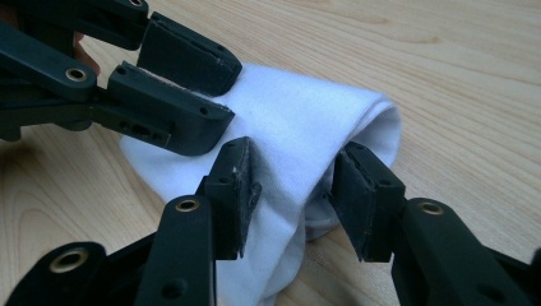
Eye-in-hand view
### Is the point at column 402, row 245 at less than 0.03 metres from the camera?
A) Yes
B) No
B) No

### Depth of the point at column 50, row 54 from the viewer?
A) 0.076 metres
B) 0.128 metres
A) 0.076 metres

### What distance is the cloth seen at column 300, row 109 from the camera at?
A) 0.161 metres
B) 0.254 metres
C) 0.102 metres
D) 0.401 metres
C) 0.102 metres

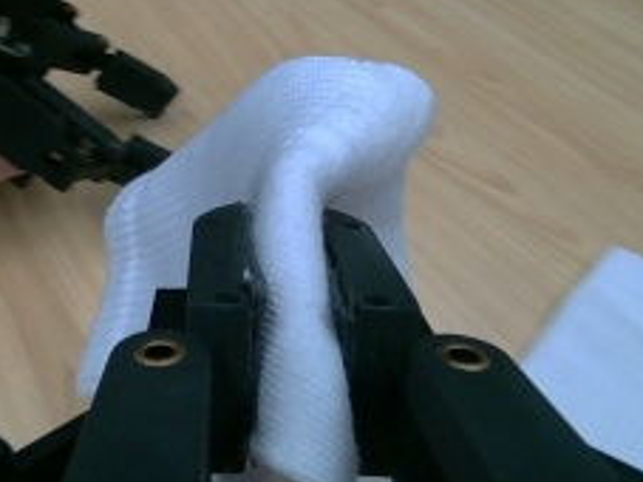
### Is the point at column 378, row 378 at less than 0.04 metres from the camera?
A) Yes
B) No
B) No

### Depth of the sock seen at column 293, row 208 from the viewer?
A) 0.143 metres
B) 0.065 metres
C) 0.212 metres
D) 0.097 metres
D) 0.097 metres

### What distance is the point at column 596, row 443 from the camera at?
A) 0.237 metres
B) 0.067 metres
C) 0.126 metres
D) 0.036 metres
A) 0.237 metres

